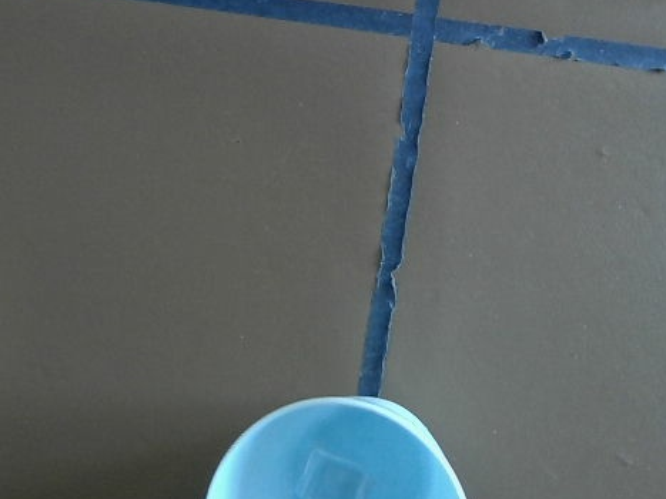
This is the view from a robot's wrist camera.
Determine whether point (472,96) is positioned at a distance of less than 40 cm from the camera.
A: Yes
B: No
A: Yes
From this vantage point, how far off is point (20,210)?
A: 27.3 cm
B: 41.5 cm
A: 27.3 cm
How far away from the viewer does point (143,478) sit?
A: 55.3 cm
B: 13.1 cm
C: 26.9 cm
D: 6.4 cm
C: 26.9 cm
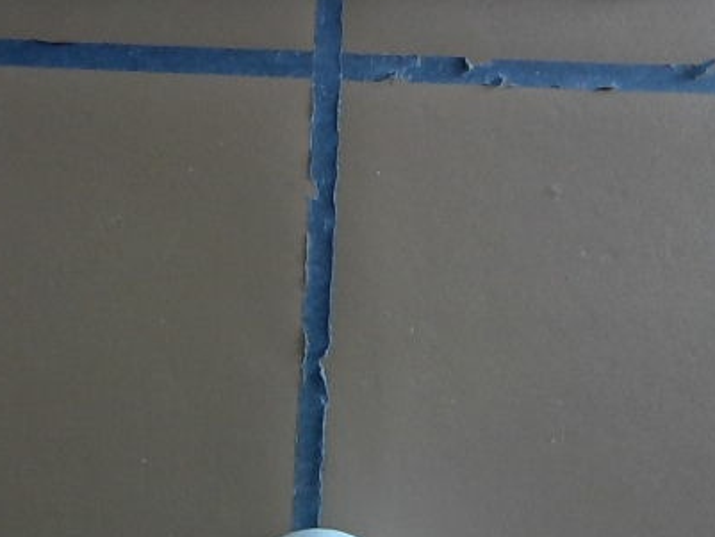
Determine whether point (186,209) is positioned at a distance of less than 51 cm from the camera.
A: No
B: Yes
B: Yes
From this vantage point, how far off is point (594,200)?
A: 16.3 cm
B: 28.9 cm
B: 28.9 cm
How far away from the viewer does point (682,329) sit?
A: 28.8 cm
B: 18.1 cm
A: 28.8 cm
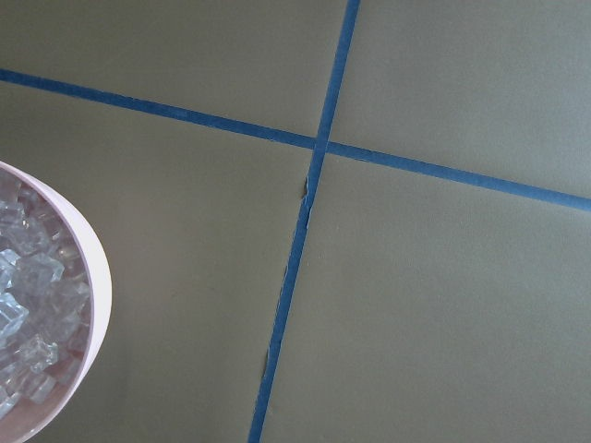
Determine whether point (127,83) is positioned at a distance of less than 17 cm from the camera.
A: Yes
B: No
B: No
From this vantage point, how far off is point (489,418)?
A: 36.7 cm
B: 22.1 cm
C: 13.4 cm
A: 36.7 cm
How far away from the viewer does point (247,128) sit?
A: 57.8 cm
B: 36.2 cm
B: 36.2 cm
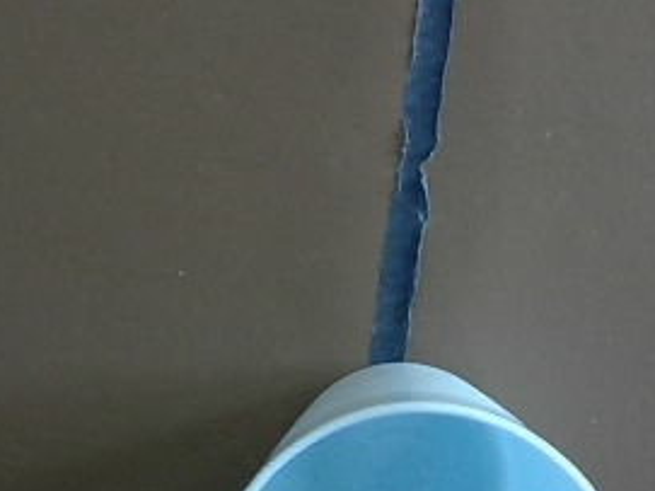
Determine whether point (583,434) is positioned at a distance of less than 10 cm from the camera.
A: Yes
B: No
B: No
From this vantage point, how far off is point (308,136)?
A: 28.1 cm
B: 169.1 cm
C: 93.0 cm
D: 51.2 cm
A: 28.1 cm
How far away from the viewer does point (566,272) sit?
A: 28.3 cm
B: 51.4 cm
A: 28.3 cm
